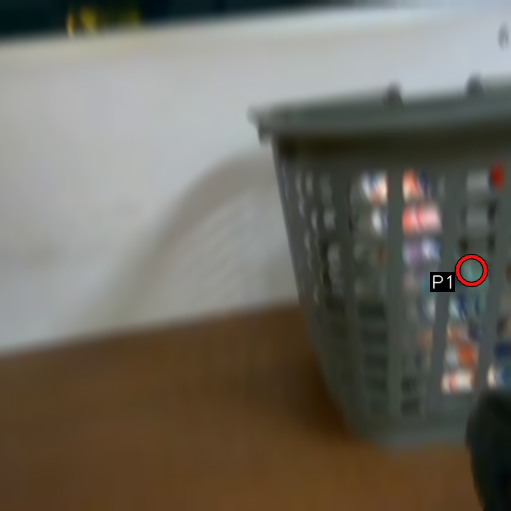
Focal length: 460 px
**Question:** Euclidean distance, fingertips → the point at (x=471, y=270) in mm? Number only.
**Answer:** 274

